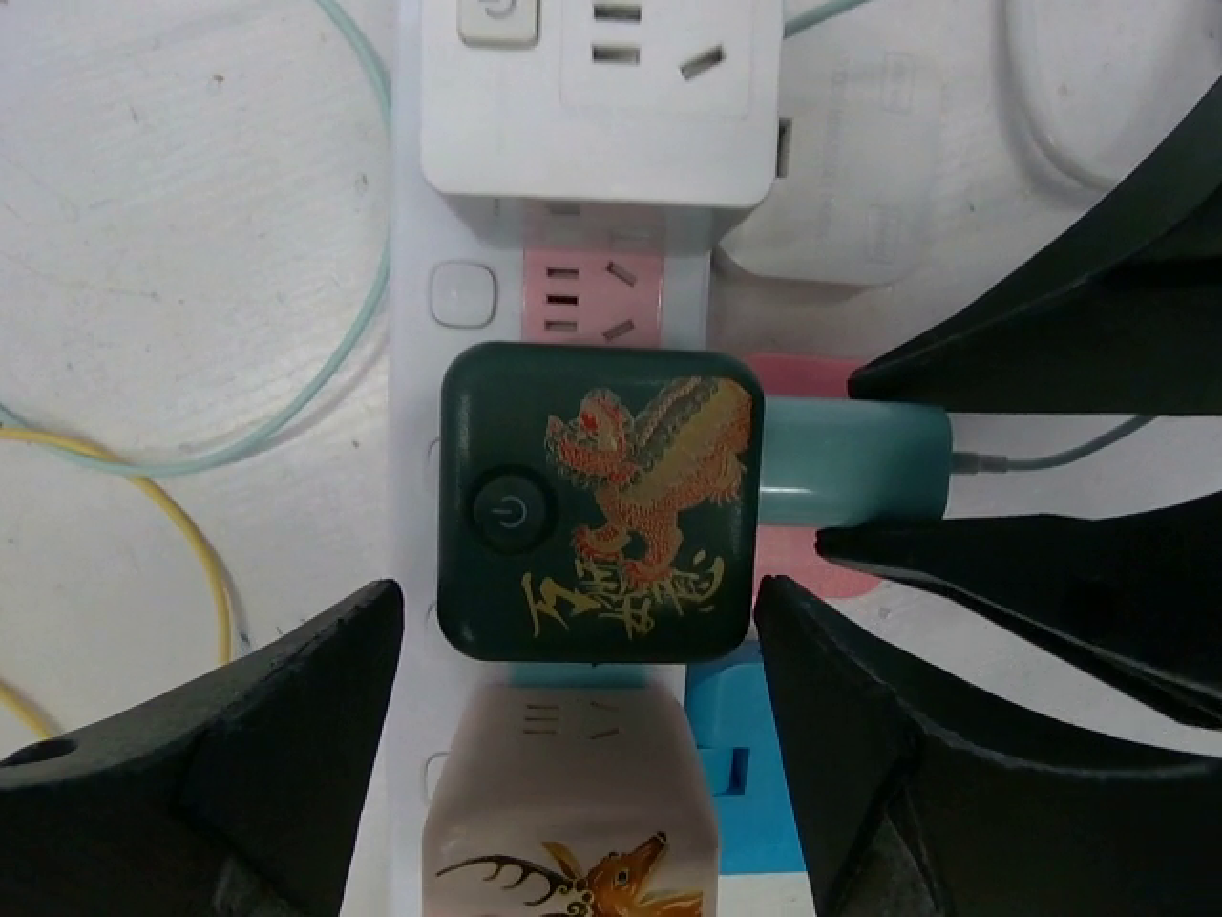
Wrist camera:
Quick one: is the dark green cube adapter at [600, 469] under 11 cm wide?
Yes
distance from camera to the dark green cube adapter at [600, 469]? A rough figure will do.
Roughly 13 cm
